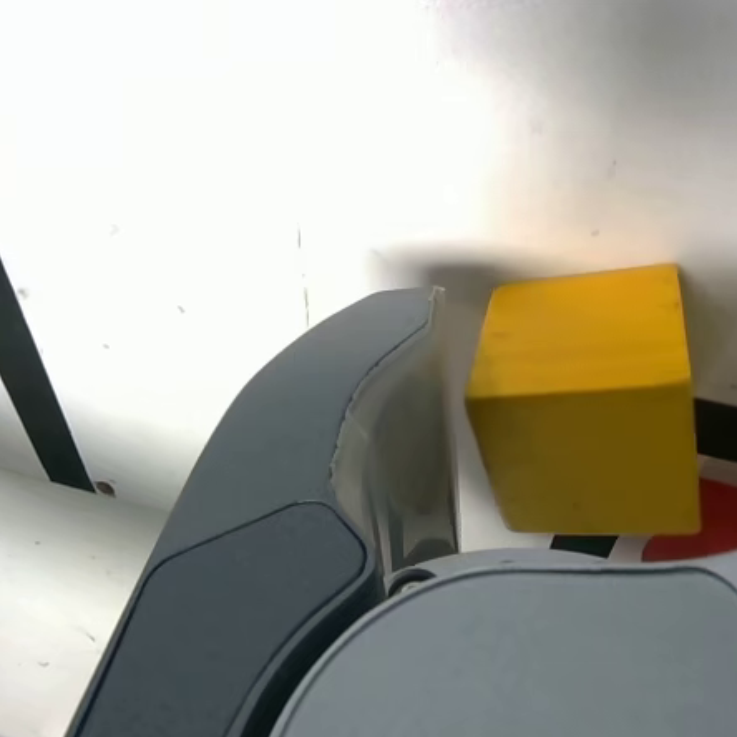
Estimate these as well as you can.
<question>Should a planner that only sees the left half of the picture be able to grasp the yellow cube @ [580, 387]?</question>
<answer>no</answer>
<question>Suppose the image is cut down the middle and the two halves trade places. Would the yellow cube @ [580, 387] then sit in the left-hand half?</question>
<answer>yes</answer>
